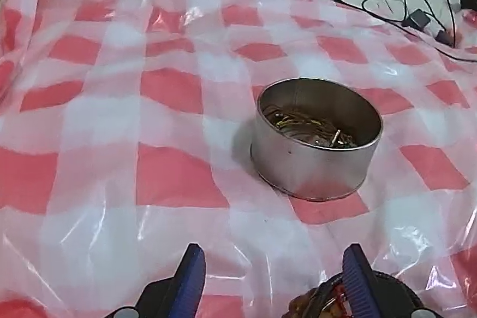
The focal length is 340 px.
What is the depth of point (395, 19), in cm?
66.2
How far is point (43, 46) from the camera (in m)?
0.31
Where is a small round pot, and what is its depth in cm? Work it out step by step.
Location: (311, 172)
Opposite edges: (255, 117), (370, 160)
Span in pixels = sqrt((370 - 255)^2 + (160 - 117)^2) = 123 px
True span: about 8.8 cm
Depth = focal length * true span / span in pixels = 340 * 8.8 / 123 = 24.3 cm
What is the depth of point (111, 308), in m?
0.14
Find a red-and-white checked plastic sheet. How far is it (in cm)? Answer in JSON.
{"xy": [35, 165], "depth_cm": 17.9}
